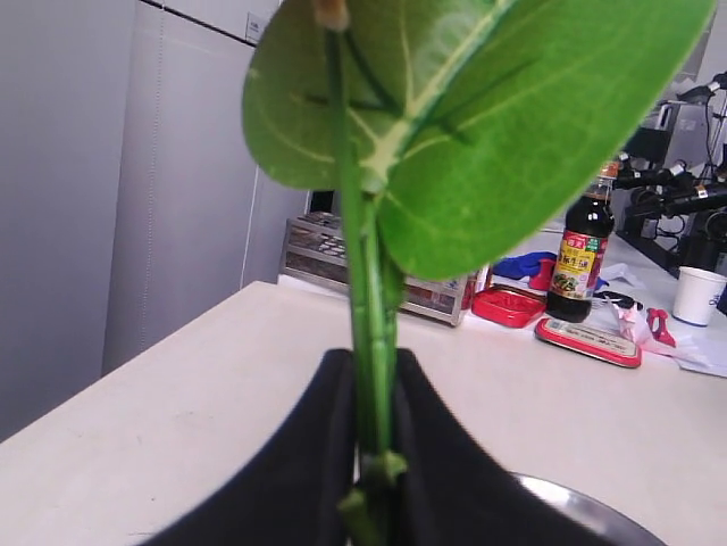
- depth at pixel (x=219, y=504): 0.066 m
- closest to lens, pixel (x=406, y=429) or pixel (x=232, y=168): Pixel (x=406, y=429)
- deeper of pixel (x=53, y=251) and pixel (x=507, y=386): Pixel (x=53, y=251)
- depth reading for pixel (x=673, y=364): 0.756 m
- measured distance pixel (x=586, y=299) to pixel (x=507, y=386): 0.307 m
